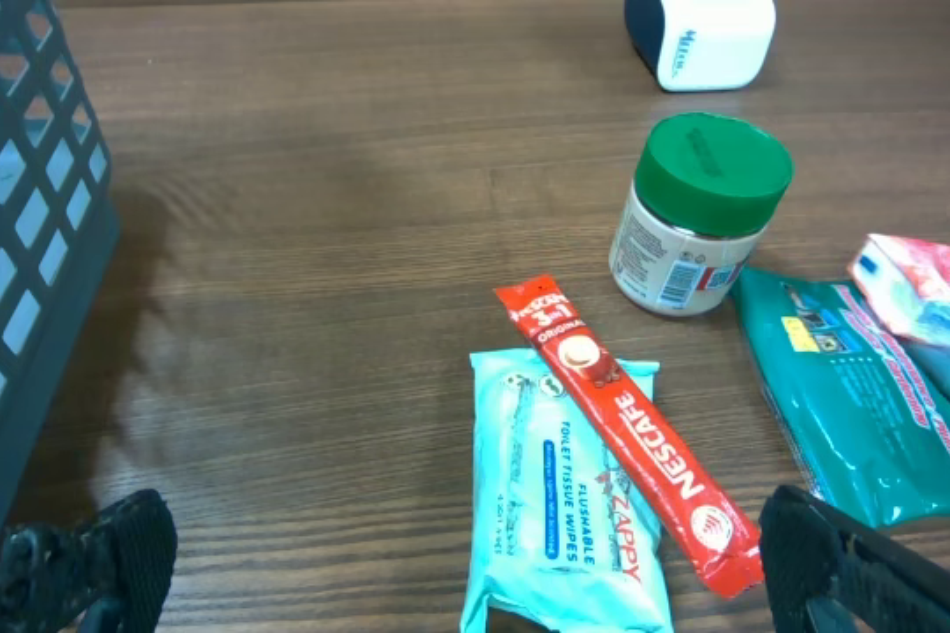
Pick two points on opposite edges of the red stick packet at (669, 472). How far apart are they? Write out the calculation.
Real size ≈ 15.3 cm
Edges: (529, 280), (752, 584)
Size in the image = sqrt((752 - 529)^2 + (584 - 280)^2) = 377 px
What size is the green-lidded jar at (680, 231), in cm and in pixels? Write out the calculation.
Real size ≈ 10.0 cm
Edges: (642, 304), (740, 119)
Size in the image = sqrt((740 - 642)^2 + (304 - 119)^2) = 209 px
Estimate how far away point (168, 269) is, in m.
0.314
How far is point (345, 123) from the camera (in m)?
0.410
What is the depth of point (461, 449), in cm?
25.3
